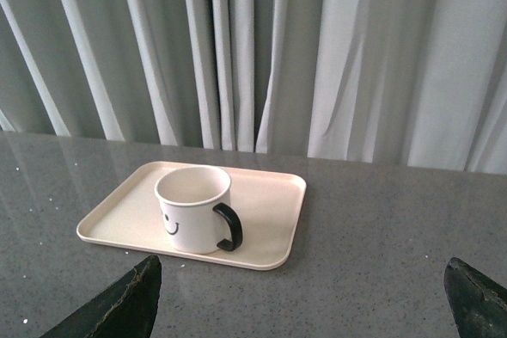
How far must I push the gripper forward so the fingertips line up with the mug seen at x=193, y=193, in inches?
The gripper's remaining advance to be level with the mug seen at x=193, y=193 is 12.7in.
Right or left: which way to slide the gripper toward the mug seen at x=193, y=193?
The lateral correction needed for the mug seen at x=193, y=193 is to the left.
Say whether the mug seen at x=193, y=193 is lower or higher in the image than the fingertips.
In the image, the mug seen at x=193, y=193 appears higher than the fingertips.
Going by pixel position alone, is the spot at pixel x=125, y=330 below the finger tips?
Yes.
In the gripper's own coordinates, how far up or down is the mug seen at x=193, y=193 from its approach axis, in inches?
The up/down move of the end effector in its own frame that lines it up with the mug seen at x=193, y=193 is 6.6in down.
